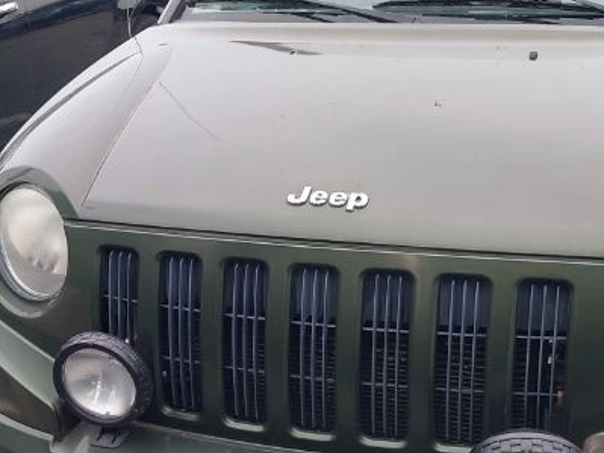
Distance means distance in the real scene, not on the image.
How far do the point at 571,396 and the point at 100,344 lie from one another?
35.6 inches

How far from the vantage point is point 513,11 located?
284 centimetres

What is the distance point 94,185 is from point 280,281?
492mm

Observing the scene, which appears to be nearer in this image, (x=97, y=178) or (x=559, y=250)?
(x=559, y=250)

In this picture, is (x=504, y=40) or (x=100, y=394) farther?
(x=504, y=40)

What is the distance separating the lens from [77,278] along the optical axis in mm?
2101

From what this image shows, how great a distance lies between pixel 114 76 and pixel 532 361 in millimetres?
1384

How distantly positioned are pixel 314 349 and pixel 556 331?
0.45 m

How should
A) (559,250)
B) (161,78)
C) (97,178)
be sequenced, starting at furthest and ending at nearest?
(161,78) > (97,178) > (559,250)

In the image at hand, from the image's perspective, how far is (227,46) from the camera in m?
2.77

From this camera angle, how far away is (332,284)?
6.31 ft

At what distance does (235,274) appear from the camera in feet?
6.53

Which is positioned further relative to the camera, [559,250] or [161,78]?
[161,78]

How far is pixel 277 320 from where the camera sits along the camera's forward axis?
195 cm

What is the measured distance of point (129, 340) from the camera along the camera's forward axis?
208 centimetres

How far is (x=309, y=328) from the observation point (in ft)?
6.37

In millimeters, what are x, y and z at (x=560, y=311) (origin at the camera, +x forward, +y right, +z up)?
(1833, 470, -154)

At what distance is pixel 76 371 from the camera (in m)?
2.04

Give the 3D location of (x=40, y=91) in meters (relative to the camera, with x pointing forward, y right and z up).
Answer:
(5.38, -1.36, 0.70)

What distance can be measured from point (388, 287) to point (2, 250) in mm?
882

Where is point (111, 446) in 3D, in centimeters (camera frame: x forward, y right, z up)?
(204, -38, -44)

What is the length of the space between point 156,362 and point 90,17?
13.5ft

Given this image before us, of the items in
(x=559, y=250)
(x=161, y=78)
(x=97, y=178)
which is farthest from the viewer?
(x=161, y=78)
